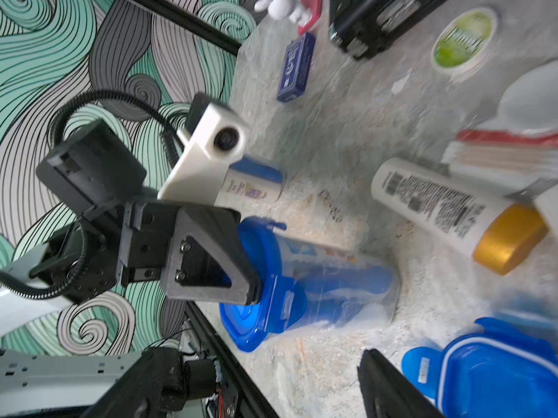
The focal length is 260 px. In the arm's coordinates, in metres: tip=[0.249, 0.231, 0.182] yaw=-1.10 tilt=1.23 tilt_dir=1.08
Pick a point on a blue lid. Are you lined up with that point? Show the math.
Blue lid: pixel (501, 387)
Going straight down, the gripper lands at: (466, 355)
Error right in the image ≈ 0.014 m
Error up in the image ≈ -0.016 m
Image right, in the arm's axes = (cos(yaw), sin(yaw)) = (cos(-1.10), sin(-1.10)) = (0.454, -0.891)
Image up, in the arm's axes = (-sin(yaw), cos(yaw)) = (0.891, 0.454)
Move = error right × image right + error up × image up = 0.014 × (0.454, -0.891) + (-0.016) × (0.891, 0.454) = (-0.008, -0.020) m
Goal = tip + move = (0.249, 0.231) + (-0.008, -0.020) = (0.241, 0.211) m
Length of the move = √((-0.008)² + (-0.020)²) = 0.022 m
Lined up (within 0.02 m)? 0.022 ≥ 0.02, so no
